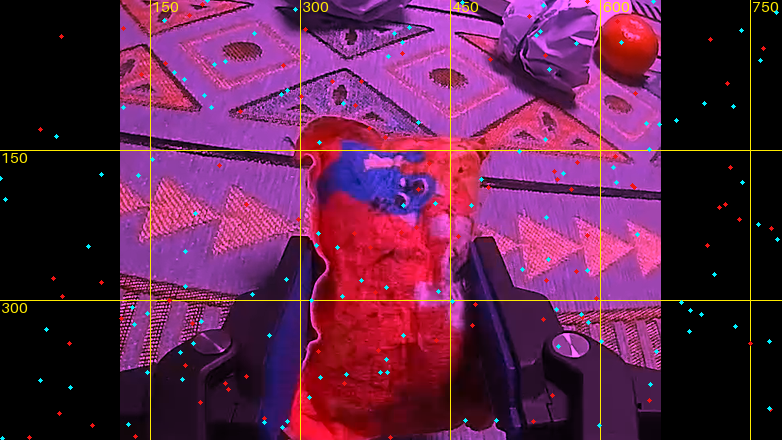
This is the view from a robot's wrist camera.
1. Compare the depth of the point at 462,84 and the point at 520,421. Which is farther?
point at 462,84
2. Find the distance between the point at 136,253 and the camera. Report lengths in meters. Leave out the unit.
0.14
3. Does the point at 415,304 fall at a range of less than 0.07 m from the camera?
No
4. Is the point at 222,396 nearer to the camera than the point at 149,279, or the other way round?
point at 222,396
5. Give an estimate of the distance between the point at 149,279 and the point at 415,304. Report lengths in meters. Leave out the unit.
0.09
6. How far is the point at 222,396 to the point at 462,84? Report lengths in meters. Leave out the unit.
0.19
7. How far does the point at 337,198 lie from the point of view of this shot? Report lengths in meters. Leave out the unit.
0.11
